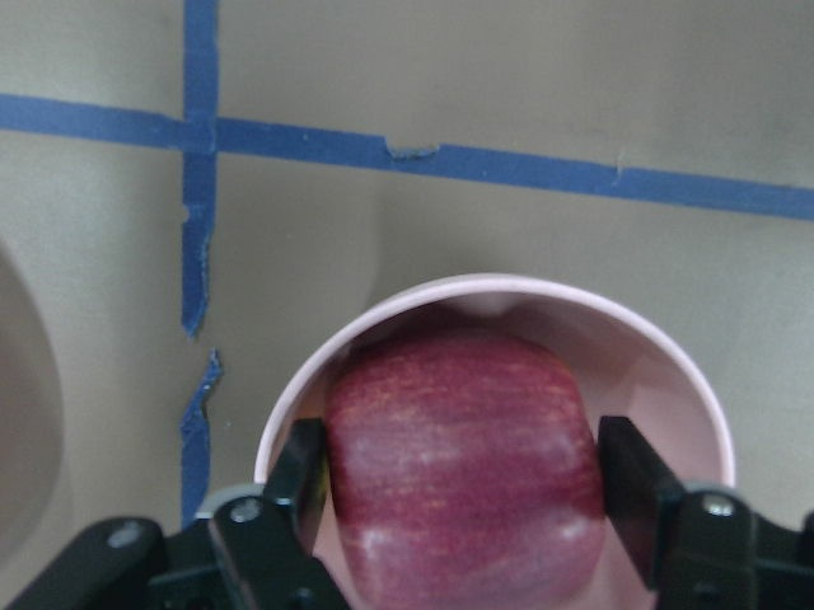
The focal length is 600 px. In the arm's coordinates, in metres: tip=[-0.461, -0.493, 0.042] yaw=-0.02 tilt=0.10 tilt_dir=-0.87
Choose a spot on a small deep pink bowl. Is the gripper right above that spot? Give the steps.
Small deep pink bowl: pixel (631, 369)
Spot straight below the gripper: (460, 447)
Gap right in the image ~ 0.059 m
Gap up in the image ~ 0.007 m
Image right, in the arm's axes = (cos(yaw), sin(yaw)) = (cos(-0.02), sin(-0.02)) = (1.000, -0.020)
Image up, in the arm's axes = (-sin(yaw), cos(yaw)) = (0.020, 1.000)
Move = gap right * image right + gap up * image up = 0.059 * (1.000, -0.020) + 0.007 * (0.020, 1.000) = (0.059, 0.006) m
New position = tip + move = (-0.461, -0.493) + (0.059, 0.006) = (-0.402, -0.487) m
Length of the move = sqrt(0.059**2 + 0.006**2) = 0.059 m
Lined up (within 0.02 m)? 0.059 >= 0.02, so no
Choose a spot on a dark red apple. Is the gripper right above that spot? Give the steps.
Dark red apple: pixel (467, 483)
Spot straight below the gripper: (460, 447)
Gap right in the image ~ -0.001 m
Gap up in the image ~ 0.006 m (as if seen from straight overhead; perspective puts the point's pixel below the landing spot)
Image right, in the arm's axes = (cos(yaw), sin(yaw)) = (cos(-0.02), sin(-0.02)) = (1.000, -0.020)
Image up, in the arm's axes = (-sin(yaw), cos(yaw)) = (0.020, 1.000)
Move = gap right * image right + gap up * image up = -0.001 * (1.000, -0.020) + 0.006 * (0.020, 1.000) = (-0.001, 0.006) m
New position = tip + move = (-0.461, -0.493) + (-0.001, 0.006) = (-0.462, -0.487) m
Length of the move = sqrt((-0.001)**2 + 0.006**2) = 0.006 m
Lined up (within 0.02 m)? 0.006 < 0.02, so yes
